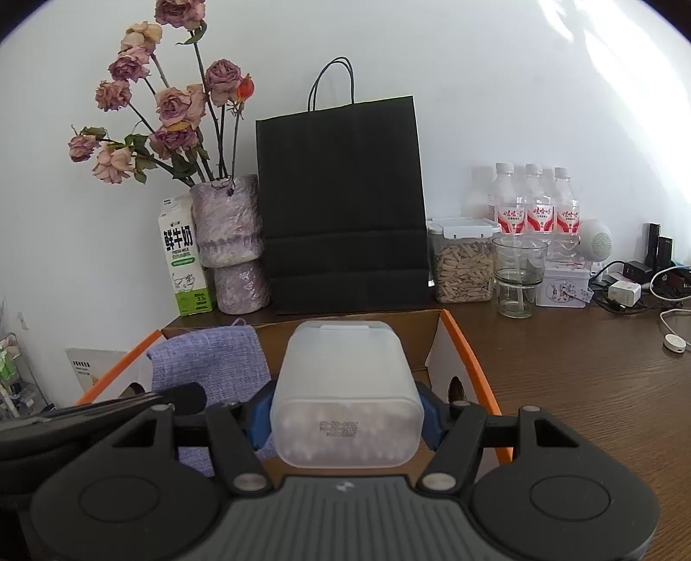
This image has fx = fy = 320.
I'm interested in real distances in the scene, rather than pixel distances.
| direct distance the point at [595, 367]–the point at [388, 436] | 13.0 inches |
| Euclidean distance the point at [402, 152] to the point at [141, 417] | 17.5 inches |
| dist the point at [483, 421] to the point at [337, 179] | 17.3 inches |
